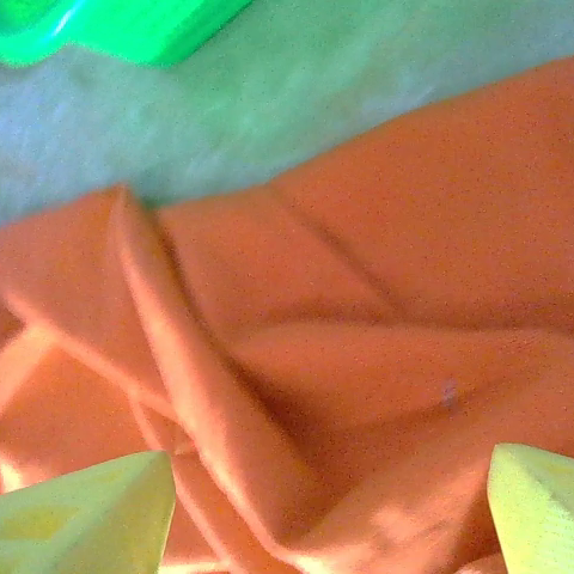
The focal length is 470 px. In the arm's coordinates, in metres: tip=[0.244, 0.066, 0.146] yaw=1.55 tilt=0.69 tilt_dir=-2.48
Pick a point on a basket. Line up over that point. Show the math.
Basket: at (81, 24)
Spot straight below the gripper: (449, 396)
Error right in the picture ≈ -0.140 m
Error up in the picture ≈ 0.166 m
Picture right, in the arm's axes = (cos(yaw), sin(yaw)) = (cos(1.55), sin(1.55)) = (0.021, 1.000)
Picture up, in the arm's axes = (-sin(yaw), cos(yaw)) = (-1.000, 0.021)
Move = error right * picture right + error up * picture up = -0.140 * (0.021, 1.000) + 0.166 * (-1.000, 0.021) = (-0.169, -0.137) m
New position = tip + move = (0.244, 0.066) + (-0.169, -0.137) = (0.075, -0.071) m
Distance to move = sqrt((-0.169)^2 + (-0.137)^2) = 0.218 m
Lined up before the move (within 0.02 m)? 0.218 >= 0.02, so no
